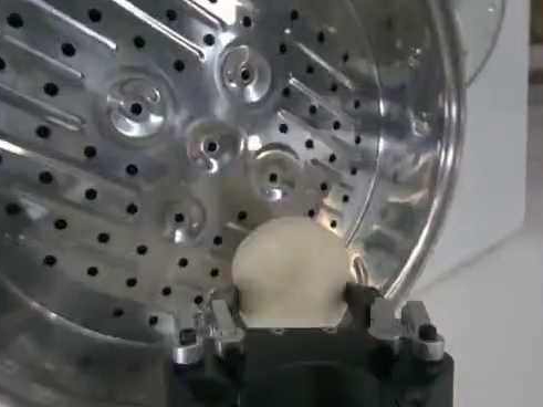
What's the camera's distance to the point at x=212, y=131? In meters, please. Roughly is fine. 0.24 m
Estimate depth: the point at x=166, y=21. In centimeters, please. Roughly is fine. 21 cm
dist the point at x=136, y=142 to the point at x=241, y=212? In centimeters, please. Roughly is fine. 8 cm
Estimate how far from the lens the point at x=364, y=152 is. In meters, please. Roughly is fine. 0.29 m
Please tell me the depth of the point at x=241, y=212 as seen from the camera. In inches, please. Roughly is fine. 10 in
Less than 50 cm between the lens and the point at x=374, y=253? yep
